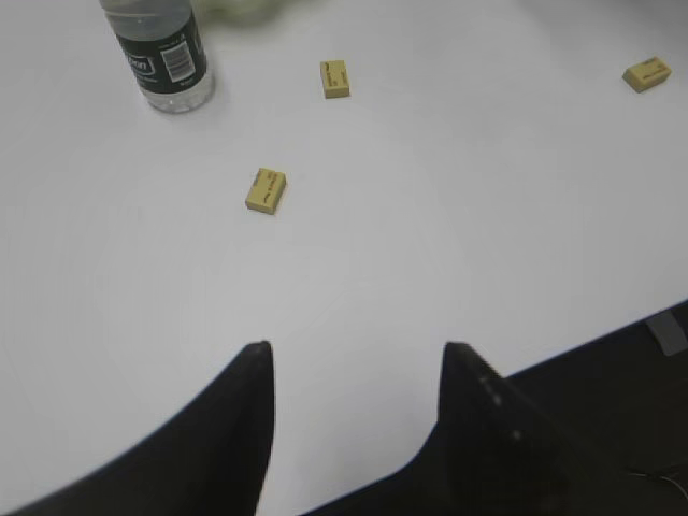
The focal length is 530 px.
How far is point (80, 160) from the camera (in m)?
0.420
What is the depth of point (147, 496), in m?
0.064
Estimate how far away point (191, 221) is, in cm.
39.5
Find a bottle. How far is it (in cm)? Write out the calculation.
Pixel: (161, 54)
Edges: (128, 63), (199, 32)
Apparent size = sqrt((199 - 128)**2 + (63 - 32)**2) = 77 px
Real size ~ 5.7 cm
Depth = focal length * real size / apparent size = 530 * 5.7 / 77 = 39.2 cm
